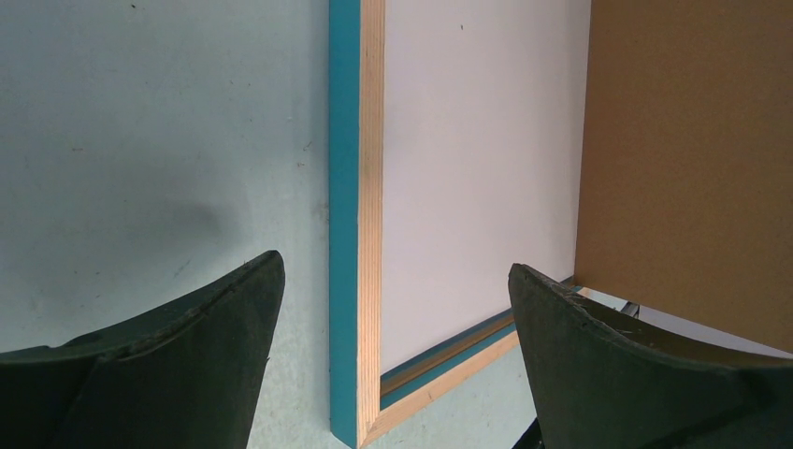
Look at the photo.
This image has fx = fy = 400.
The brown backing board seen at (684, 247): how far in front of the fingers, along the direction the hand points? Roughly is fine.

12 cm

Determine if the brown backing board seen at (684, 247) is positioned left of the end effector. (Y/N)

N

